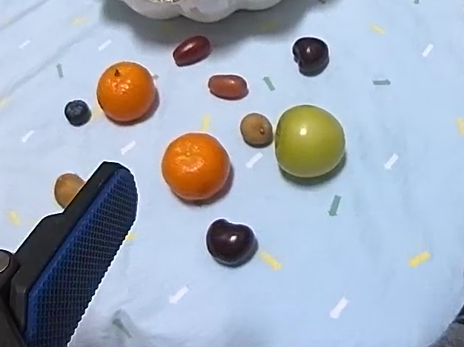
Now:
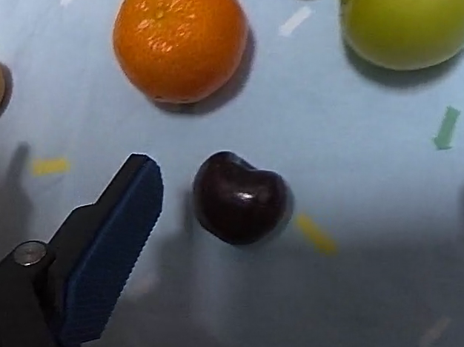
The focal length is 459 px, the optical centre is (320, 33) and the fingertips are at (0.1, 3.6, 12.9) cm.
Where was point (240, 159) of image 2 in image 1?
[229, 222]
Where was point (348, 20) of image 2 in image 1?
[279, 155]
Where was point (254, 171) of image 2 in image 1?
[236, 225]
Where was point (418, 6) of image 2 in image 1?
[309, 145]
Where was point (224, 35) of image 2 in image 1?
[220, 165]
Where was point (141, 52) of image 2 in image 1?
[179, 172]
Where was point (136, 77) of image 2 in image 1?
[174, 185]
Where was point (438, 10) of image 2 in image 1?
[319, 146]
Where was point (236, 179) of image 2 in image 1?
[227, 230]
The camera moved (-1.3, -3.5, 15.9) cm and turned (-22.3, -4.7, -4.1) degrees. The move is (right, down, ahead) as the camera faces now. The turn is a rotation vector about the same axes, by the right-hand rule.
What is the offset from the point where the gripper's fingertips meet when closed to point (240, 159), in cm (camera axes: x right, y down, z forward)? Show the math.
In image 1: (229, 222)
Lens distortion: too large to triangulate
Estimated depth: about 13.7 cm
Right of the camera: about -2.5 cm
Down from the camera: about 3.9 cm
From the fingertips = (right, down, depth) - fingertips = (-2.5, 3.9, 13.7) - (0.1, 3.6, 12.9) = (-2.6, 0.3, 0.8) cm
Is that point where the fingertips would close? maybe
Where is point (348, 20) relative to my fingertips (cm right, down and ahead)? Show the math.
In image 1: (279, 155)
Lens distortion: too large to triangulate
Estimated depth: about 14.4 cm
Right of the camera = (x - centre x) * depth / focal length = (348 - 320) * 14.4 / 459 = 0.9 cm
Down from the camera = (y - centre y) * depth / focal length = (20 - 33) * 14.4 / 459 = -0.4 cm
From the fingertips = (right, down, depth) - fingertips = (0.9, -0.4, 14.4) - (0.1, 3.6, 12.9) = (0.8, -4.0, 1.5) cm
Is that point where the fingertips would close? no
